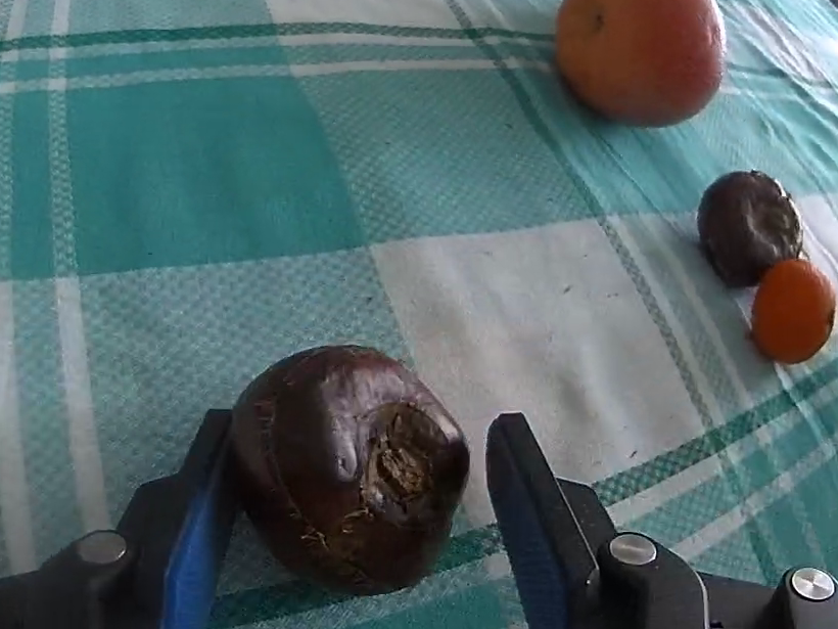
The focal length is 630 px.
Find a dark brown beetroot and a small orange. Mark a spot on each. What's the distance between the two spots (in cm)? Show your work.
Dark brown beetroot: pixel (348, 457), depth ≈ 9.9 cm
Small orange: pixel (791, 319), depth ≈ 16.6 cm
Gap in the image plane ≈ 13.9 cm
Depth gap = 16.6 − 9.9 = 6.7 cm
Straight-line distance = √(gap in the image plane² + depth gap²) = √(13.9² + 6.7²) = 15.4 cm
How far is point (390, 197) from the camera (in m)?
0.18
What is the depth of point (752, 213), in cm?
18.9
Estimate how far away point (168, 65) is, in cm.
18.8
